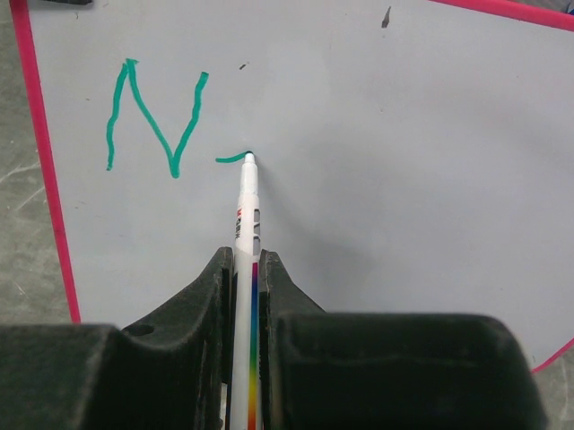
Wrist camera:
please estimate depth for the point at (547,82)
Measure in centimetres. About 18.8 centimetres.
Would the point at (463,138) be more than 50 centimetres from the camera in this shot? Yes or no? No.
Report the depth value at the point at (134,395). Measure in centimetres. About 4.9 centimetres.
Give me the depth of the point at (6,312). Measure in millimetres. About 309 millimetres.
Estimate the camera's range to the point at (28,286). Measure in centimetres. About 31.8 centimetres.
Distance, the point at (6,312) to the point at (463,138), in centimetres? About 36.0 centimetres.
